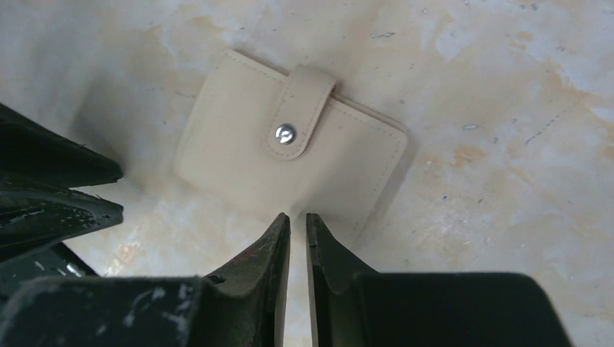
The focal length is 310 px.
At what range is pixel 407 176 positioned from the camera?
0.16 meters

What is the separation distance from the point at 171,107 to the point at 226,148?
5.2 centimetres

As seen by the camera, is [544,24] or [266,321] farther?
[544,24]

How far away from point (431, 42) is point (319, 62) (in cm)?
5.5

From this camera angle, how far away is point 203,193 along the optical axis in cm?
18.8

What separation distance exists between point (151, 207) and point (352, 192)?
12.9cm

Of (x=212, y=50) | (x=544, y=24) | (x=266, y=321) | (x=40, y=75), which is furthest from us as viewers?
(x=40, y=75)

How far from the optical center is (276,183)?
0.16m

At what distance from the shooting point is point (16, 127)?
0.497ft

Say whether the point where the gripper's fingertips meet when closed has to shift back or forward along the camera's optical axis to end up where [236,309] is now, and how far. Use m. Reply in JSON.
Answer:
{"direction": "back", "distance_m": 0.104}

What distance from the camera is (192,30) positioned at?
0.17 m

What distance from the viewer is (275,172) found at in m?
0.16

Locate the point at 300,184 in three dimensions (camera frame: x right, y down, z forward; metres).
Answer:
(-0.004, 0.005, 0.155)

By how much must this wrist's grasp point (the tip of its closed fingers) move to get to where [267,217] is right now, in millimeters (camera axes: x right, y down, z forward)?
(-17, 2, 14)

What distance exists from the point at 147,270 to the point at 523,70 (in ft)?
0.79

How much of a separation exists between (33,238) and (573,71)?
266mm

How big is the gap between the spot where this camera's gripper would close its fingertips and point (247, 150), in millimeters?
43

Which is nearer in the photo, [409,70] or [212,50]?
[409,70]

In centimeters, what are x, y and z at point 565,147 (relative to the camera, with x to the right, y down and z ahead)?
(12.0, -1.3, 14.4)

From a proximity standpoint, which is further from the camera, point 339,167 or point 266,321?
point 339,167

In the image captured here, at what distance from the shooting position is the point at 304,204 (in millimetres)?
157

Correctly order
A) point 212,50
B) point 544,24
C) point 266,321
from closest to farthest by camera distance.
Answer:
point 266,321 < point 544,24 < point 212,50

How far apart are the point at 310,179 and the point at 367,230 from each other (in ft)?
0.14

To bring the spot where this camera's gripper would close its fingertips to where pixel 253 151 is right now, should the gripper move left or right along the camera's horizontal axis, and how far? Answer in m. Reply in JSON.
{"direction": "left", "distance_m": 0.023}

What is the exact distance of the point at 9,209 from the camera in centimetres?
13.6

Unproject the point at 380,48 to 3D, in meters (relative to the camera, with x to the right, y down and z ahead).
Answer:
(0.036, -0.063, 0.155)

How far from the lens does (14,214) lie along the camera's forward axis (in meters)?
0.14
